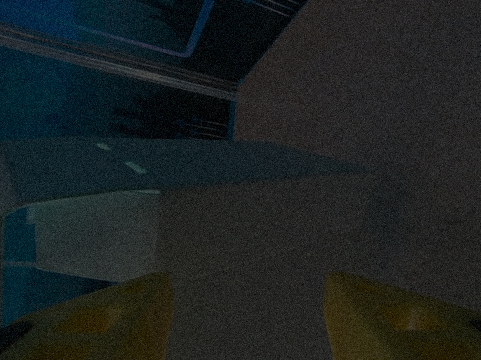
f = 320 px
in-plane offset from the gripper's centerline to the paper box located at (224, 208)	0.3 in left and 0.1 in up.
